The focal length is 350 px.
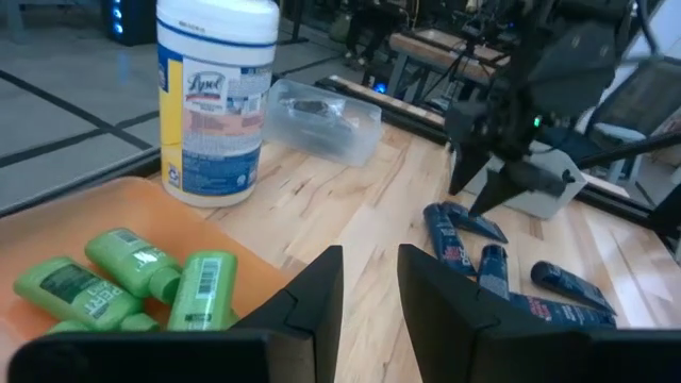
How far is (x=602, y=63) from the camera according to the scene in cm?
29.4

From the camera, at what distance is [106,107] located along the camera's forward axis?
7.443 feet

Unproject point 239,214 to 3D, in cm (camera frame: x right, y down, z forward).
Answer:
(-11.7, 2.2, 39.2)

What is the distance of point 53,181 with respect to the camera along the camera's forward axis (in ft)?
5.227

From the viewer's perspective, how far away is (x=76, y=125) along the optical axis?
201.3 centimetres

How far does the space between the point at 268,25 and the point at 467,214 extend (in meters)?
0.345

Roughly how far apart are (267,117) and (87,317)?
362 millimetres

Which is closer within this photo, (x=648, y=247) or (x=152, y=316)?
(x=152, y=316)

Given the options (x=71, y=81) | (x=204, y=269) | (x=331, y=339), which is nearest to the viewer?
(x=331, y=339)

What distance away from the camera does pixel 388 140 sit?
2.207 ft

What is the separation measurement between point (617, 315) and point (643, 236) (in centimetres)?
29.3

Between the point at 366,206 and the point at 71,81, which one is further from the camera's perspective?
the point at 71,81

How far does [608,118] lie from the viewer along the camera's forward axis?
2.191 m

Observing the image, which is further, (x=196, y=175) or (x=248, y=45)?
(x=196, y=175)

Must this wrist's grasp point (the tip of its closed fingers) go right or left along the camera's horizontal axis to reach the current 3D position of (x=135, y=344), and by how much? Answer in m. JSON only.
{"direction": "left", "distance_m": 0.031}

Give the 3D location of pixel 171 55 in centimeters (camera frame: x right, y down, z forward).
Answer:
(-14.6, -11.9, 29.3)

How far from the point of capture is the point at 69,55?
2.749 meters

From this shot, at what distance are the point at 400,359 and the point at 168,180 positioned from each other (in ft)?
0.968

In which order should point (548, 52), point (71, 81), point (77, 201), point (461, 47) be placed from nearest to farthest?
point (77, 201), point (548, 52), point (461, 47), point (71, 81)

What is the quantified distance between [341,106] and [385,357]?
1.358 feet

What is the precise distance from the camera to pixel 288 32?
5241 millimetres

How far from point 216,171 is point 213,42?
0.130m

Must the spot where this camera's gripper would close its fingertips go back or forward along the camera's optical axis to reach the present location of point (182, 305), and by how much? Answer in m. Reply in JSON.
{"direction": "forward", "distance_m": 0.117}

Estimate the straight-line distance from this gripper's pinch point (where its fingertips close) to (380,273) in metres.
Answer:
0.273

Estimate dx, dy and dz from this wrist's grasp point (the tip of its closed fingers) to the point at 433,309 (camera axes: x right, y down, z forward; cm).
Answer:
(1.0, 0.6, -3.4)

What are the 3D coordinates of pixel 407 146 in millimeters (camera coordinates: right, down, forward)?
(125, -96, 675)

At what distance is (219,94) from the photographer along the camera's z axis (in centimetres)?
31.1
